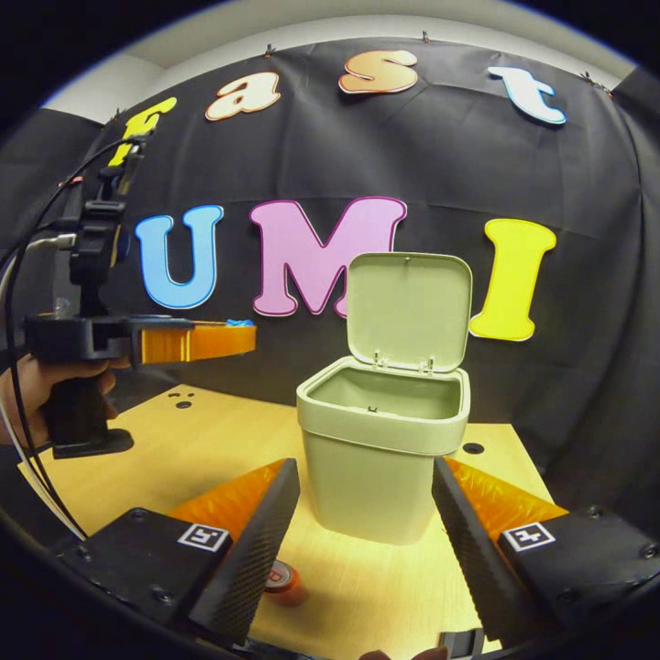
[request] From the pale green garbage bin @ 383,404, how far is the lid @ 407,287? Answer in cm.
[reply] 23.8
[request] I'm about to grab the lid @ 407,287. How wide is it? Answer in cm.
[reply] 19.4
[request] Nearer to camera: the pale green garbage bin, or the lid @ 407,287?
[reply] lid
